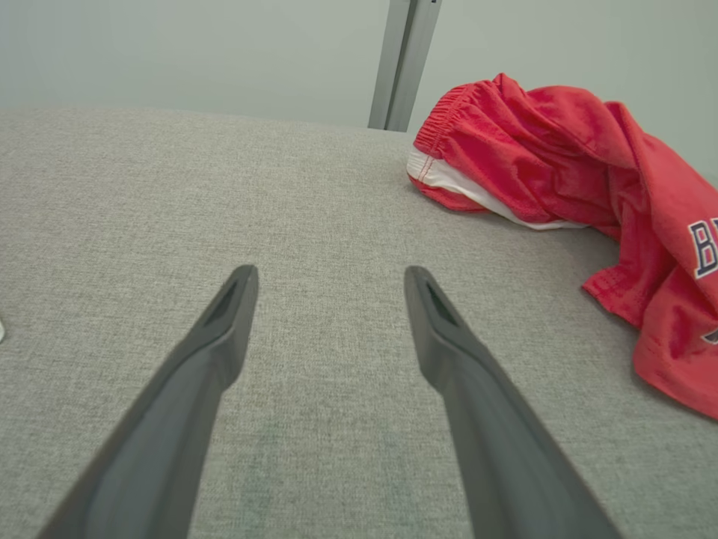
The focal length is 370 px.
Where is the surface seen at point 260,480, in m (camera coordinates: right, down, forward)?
(-0.037, 0.079, 0.134)

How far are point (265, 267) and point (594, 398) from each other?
17.7 cm

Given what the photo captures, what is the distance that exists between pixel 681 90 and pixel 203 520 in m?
0.981

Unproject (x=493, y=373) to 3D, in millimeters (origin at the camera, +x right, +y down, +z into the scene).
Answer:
(26, 20, 74)

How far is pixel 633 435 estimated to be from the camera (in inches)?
6.91

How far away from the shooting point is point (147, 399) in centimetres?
6.1

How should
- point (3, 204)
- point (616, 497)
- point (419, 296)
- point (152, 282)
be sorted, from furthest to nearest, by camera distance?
point (3, 204), point (152, 282), point (616, 497), point (419, 296)

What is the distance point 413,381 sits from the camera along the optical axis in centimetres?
17.2

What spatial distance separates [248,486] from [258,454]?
0.45 inches

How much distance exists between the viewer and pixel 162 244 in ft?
0.661

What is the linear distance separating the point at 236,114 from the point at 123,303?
1.831 ft

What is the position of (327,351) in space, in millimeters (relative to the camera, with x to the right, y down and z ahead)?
(-15, 39, 174)

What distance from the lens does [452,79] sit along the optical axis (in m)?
0.647

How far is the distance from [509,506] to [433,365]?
0.033 metres

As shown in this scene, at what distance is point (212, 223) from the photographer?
0.222 m

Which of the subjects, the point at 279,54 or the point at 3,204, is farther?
the point at 279,54

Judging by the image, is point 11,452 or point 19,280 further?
point 19,280

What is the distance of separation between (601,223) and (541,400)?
156 mm

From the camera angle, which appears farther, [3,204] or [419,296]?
[3,204]

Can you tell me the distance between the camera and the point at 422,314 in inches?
3.60

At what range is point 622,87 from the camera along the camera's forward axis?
69.2 centimetres

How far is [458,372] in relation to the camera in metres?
0.076

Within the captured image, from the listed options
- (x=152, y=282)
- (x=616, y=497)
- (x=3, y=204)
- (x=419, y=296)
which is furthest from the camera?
(x=3, y=204)
